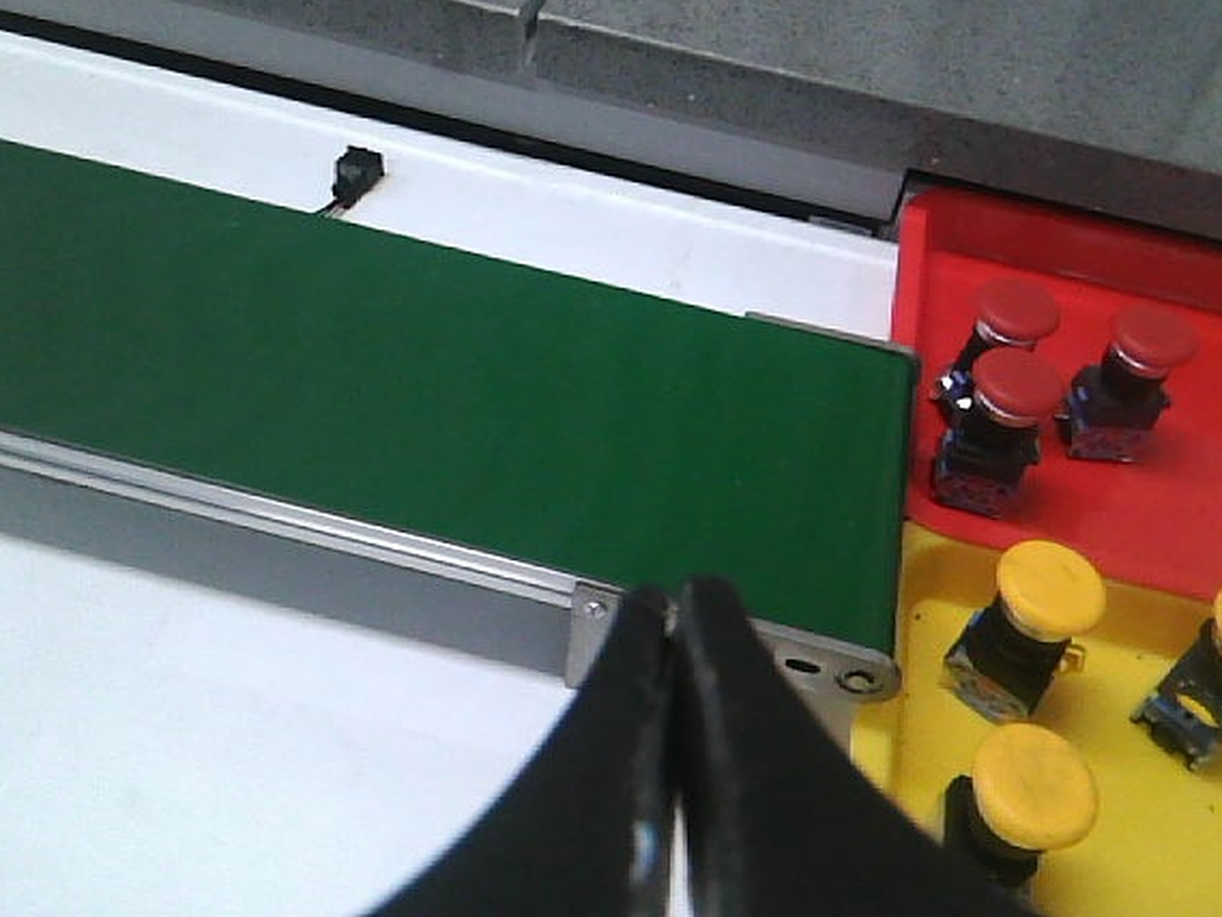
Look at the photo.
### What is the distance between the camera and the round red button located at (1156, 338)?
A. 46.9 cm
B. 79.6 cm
A

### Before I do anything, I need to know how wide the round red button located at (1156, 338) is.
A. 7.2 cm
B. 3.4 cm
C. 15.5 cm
B

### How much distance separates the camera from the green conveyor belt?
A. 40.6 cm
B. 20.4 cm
A

